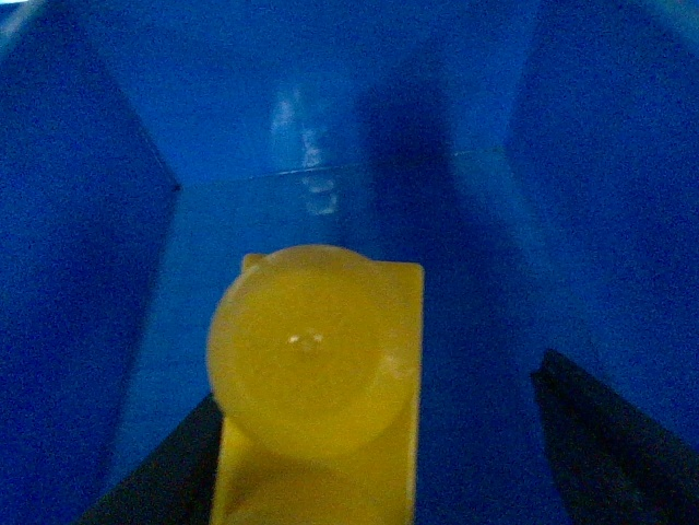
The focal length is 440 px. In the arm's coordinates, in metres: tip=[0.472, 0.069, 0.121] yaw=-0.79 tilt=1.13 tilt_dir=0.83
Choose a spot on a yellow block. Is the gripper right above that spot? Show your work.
Yellow block: pixel (317, 383)
Where the gripper would land: (397, 371)
Error right in the image ≈ -0.010 m
Error up in the image ≈ -0.014 m
Image right, in the arm's axes = (cos(yaw), sin(yaw)) = (cos(-0.79), sin(-0.79)) = (0.704, -0.710)
Image up, in the arm's axes = (-sin(yaw), cos(yaw)) = (0.710, 0.704)
Move = error right × image right + error up × image up = -0.010 × (0.704, -0.710) + (-0.014) × (0.710, 0.704) = (-0.017, -0.003) m
Target = tip + move = (0.472, 0.069) + (-0.017, -0.003) = (0.455, 0.066) m
Length of the move = √((-0.017)² + (-0.003)²) = 0.017 m
Lined up (within 0.02 m)? 0.017 < 0.02, so yes
